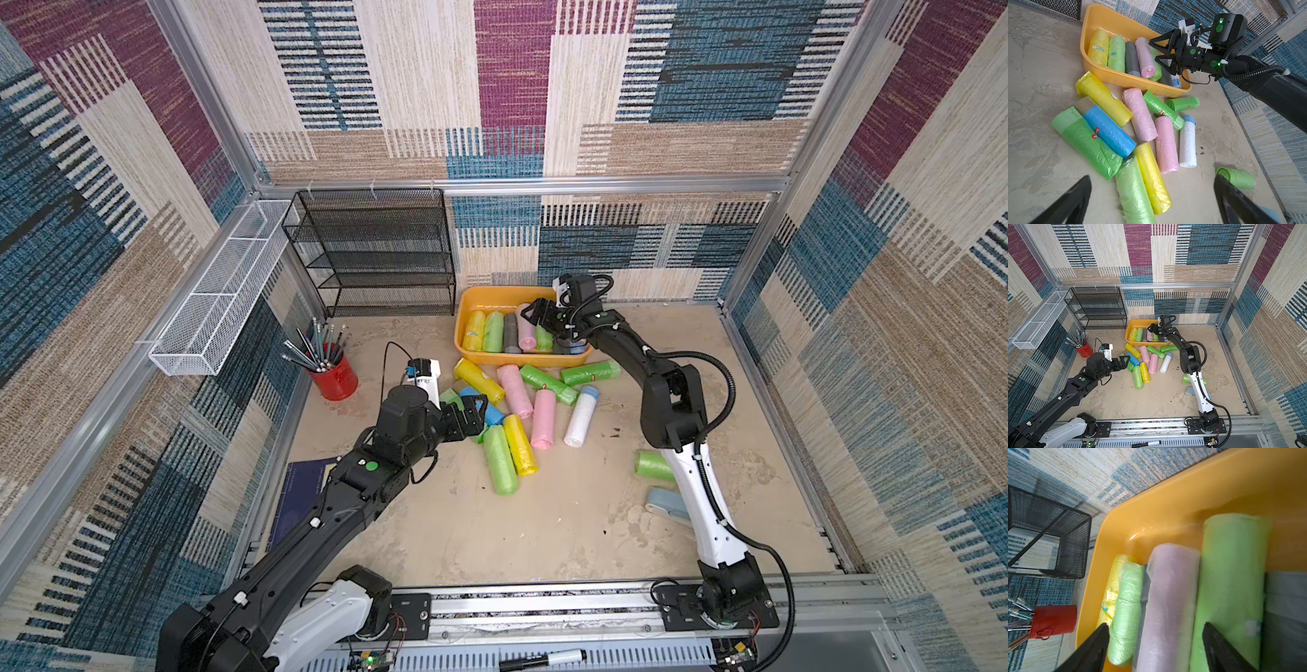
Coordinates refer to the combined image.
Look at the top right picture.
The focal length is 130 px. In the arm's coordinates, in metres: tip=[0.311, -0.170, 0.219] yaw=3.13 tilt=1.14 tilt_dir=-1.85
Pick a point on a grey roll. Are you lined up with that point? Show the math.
Grey roll: pixel (1132, 58)
Going straight down, the gripper lands at: (1101, 192)
Offset right in the image: about 0.006 m
Offset up in the image: about 0.309 m
Image right, in the arm's axes = (cos(yaw), sin(yaw)) = (cos(3.13), sin(3.13)) = (-1.000, 0.012)
Image up, in the arm's axes = (-sin(yaw), cos(yaw)) = (-0.012, -1.000)
Move = offset right * image right + offset up * image up = 0.006 * (-1.000, 0.012) + 0.309 * (-0.012, -1.000) = (-0.010, -0.309) m
Target = tip + move = (0.311, -0.170) + (-0.010, -0.309) = (0.301, -0.479) m
Distance to move = sqrt((-0.010)^2 + (-0.309)^2) = 0.309 m
Lined up (within 0.02 m)? 0.309 >= 0.02, so no
